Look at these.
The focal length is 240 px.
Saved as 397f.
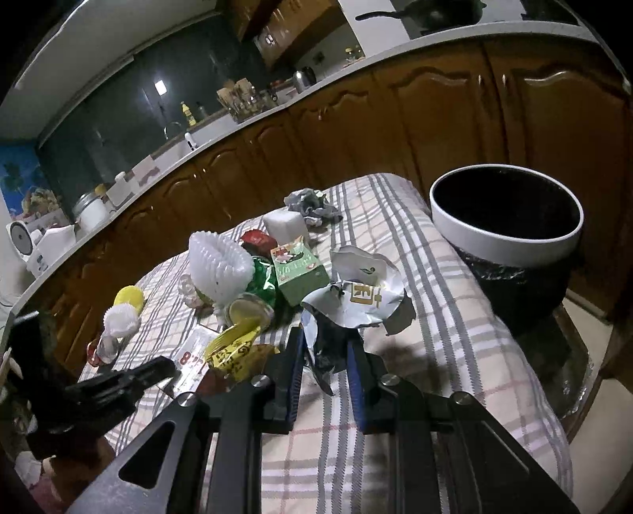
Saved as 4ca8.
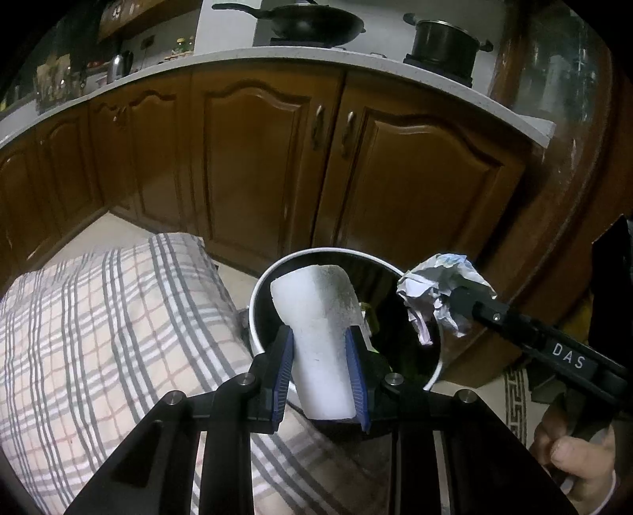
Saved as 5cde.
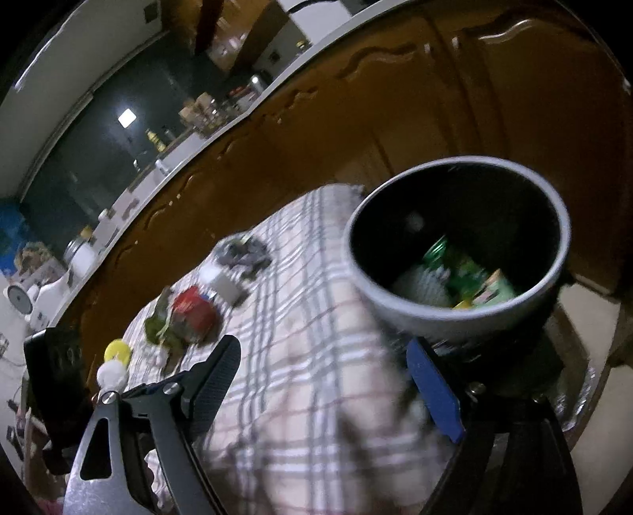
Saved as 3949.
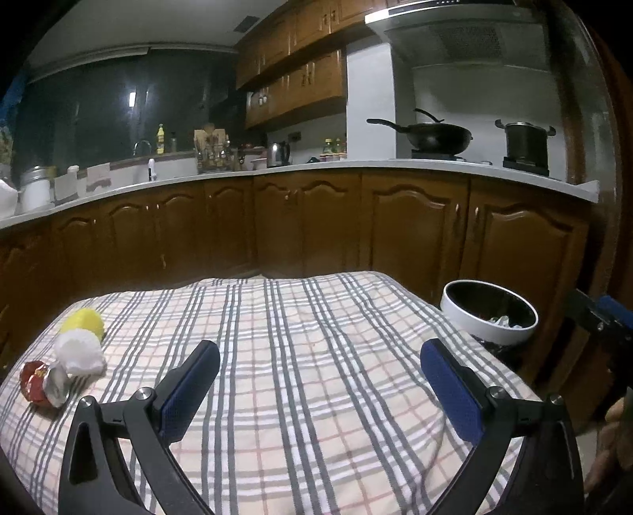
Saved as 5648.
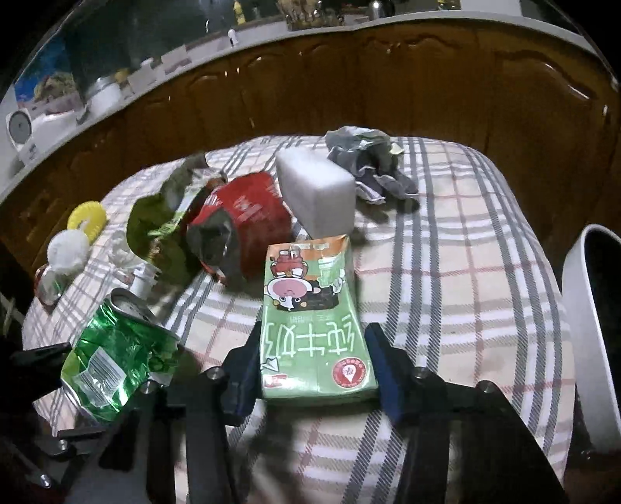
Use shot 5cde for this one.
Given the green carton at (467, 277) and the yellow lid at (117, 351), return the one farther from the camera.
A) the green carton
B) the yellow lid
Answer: B) the yellow lid
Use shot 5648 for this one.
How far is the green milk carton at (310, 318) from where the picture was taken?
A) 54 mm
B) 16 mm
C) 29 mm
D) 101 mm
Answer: D) 101 mm
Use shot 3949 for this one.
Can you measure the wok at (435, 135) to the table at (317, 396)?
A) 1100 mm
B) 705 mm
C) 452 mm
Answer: A) 1100 mm
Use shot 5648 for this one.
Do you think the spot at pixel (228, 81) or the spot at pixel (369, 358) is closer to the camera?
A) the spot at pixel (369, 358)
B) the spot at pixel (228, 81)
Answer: A) the spot at pixel (369, 358)
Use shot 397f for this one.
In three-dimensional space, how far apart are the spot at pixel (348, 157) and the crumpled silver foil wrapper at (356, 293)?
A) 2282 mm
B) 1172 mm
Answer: B) 1172 mm
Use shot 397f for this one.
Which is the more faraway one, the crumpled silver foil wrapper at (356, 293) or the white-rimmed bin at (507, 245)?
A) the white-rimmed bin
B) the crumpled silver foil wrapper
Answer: A) the white-rimmed bin
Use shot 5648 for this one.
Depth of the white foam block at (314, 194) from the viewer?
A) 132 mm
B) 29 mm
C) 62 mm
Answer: A) 132 mm
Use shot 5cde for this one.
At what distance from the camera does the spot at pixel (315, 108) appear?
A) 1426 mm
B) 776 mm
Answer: B) 776 mm
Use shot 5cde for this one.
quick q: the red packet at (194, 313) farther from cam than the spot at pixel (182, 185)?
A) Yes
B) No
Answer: B) No
